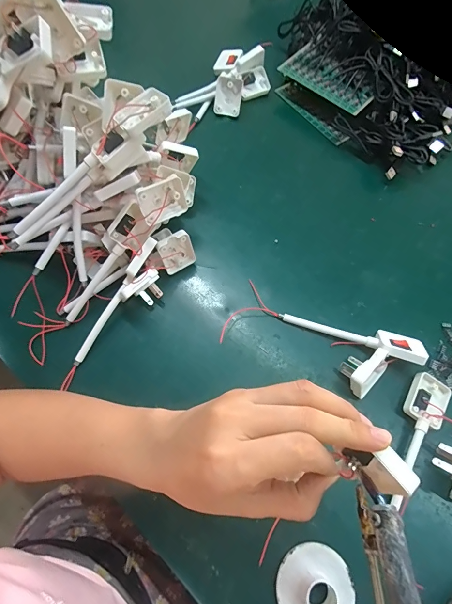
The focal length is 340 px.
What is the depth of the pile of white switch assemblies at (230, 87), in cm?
51.3
